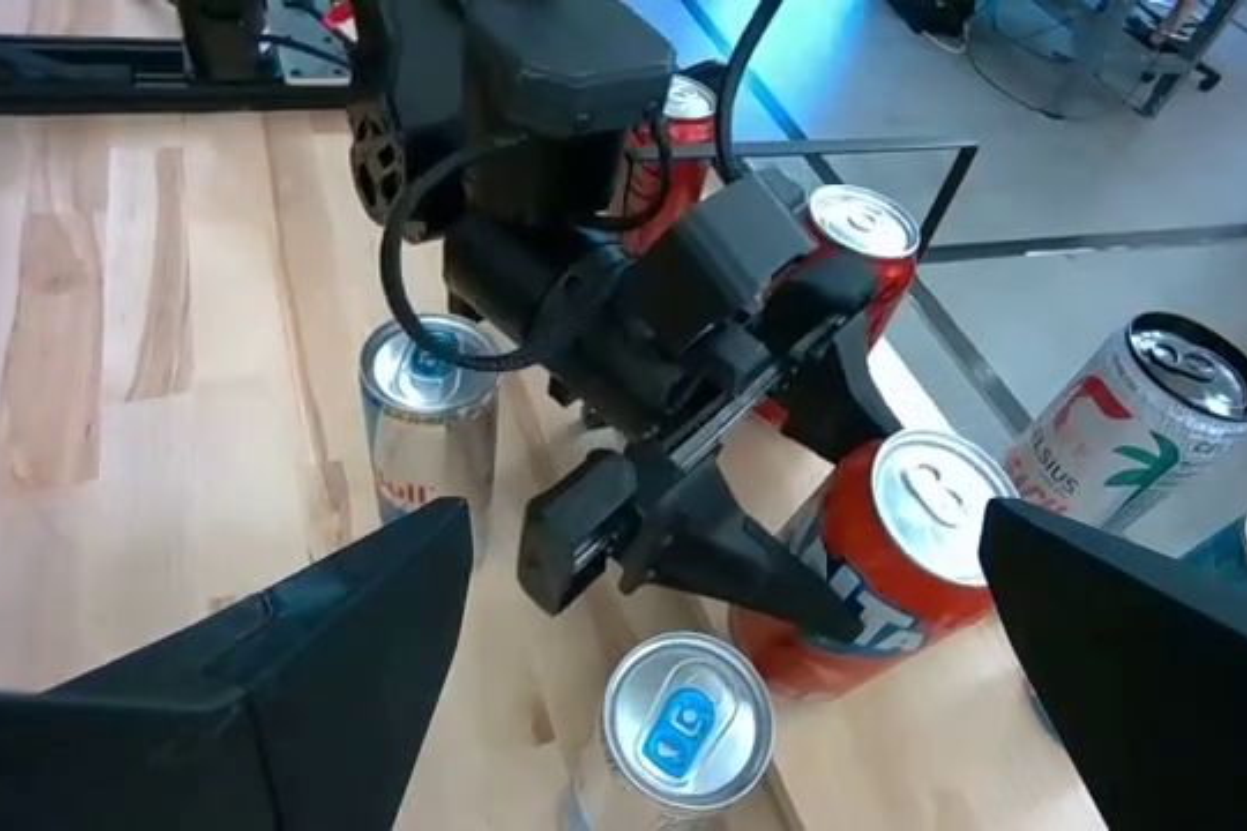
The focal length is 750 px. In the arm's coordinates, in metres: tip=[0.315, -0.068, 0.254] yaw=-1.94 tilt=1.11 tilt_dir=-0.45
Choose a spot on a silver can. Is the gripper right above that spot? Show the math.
Silver can: at (1165, 400)
Where the gripper would land: (626, 798)
Gap right in the picture ≈ 0.175 m
Gap up in the picture ≈ 0.119 m
Picture right, in the arm's axes = (cos(yaw), sin(yaw)) = (cos(-1.94), sin(-1.94)) = (-0.361, -0.933)
Picture up, in the arm's axes = (-sin(yaw), cos(yaw)) = (0.933, -0.361)
Move = gap right · picture right + gap up · picture up = 0.175 · (-0.361, -0.933) + 0.119 · (0.933, -0.361) = (0.048, -0.206) m
Goal = tip + move = (0.315, -0.068) + (0.048, -0.206) = (0.363, -0.274) m
Length of the move = √(0.048² + (-0.206)²) = 0.212 m
Lined up (within 0.02 m)? 0.212 ≥ 0.02, so no
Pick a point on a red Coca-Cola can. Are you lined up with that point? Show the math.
Red Coca-Cola can: at (691, 95)
Where the gripper would land: (626, 798)
Gap right in the picture ≈ 0.021 m
Gap up in the picture ≈ 0.417 m
Picture right, in the arm's axes = (cos(yaw), sin(yaw)) = (cos(-1.94), sin(-1.94)) = (-0.361, -0.933)
Picture up, in the arm's axes = (-sin(yaw), cos(yaw)) = (0.933, -0.361)
Move = gap right · picture right + gap up · picture up = 0.021 · (-0.361, -0.933) + 0.417 · (0.933, -0.361) = (0.381, -0.170) m
Goal = tip + move = (0.315, -0.068) + (0.381, -0.170) = (0.696, -0.238) m
Length of the move = √(0.381² + (-0.170)²) = 0.417 m
Lined up (within 0.02 m)? 0.417 ≥ 0.02, so no
